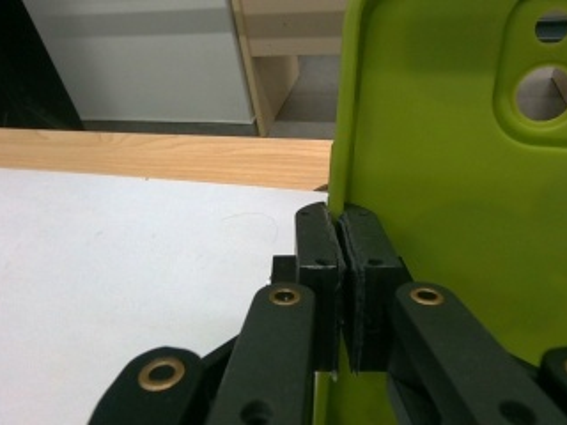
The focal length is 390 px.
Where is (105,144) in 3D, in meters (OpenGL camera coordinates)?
(-0.181, 0.070, -0.399)

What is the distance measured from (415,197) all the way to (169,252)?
7.08 inches

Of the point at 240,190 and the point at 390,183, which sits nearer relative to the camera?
the point at 390,183

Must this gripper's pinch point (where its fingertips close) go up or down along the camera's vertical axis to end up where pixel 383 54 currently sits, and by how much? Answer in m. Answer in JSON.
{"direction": "up", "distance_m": 0.042}

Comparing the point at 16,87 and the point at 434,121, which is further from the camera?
the point at 16,87

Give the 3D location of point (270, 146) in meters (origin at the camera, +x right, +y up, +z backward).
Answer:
(-0.012, 0.061, -0.354)

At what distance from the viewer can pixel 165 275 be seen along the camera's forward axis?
22.6cm

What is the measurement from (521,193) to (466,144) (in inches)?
0.76

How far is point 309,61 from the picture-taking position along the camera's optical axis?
6.604 feet

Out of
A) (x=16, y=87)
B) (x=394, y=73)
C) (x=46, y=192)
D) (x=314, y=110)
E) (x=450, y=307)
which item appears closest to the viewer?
(x=450, y=307)

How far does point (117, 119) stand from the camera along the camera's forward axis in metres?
1.604

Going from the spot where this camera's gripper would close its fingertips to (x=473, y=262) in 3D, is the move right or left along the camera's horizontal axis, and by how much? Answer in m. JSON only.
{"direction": "right", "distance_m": 0.037}

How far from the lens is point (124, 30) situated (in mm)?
1327

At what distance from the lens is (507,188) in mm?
91

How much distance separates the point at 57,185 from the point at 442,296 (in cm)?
32.7

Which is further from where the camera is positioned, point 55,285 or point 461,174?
point 55,285

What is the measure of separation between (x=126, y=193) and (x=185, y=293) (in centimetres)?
11.6

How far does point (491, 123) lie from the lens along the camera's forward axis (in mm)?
86

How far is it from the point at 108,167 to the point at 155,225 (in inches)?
5.46

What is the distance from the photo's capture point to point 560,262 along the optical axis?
9.5 cm

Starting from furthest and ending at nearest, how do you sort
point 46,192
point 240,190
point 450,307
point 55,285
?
1. point 46,192
2. point 240,190
3. point 55,285
4. point 450,307

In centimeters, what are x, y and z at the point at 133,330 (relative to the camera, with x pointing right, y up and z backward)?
(-7.7, -6.1, -20.1)

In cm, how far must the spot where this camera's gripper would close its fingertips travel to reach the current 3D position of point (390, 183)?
2.6

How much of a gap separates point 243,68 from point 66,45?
2.206 ft

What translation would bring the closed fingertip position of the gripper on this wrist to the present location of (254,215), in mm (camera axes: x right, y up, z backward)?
(-32, 5, -143)

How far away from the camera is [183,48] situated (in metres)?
1.316

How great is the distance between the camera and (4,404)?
18.1 centimetres
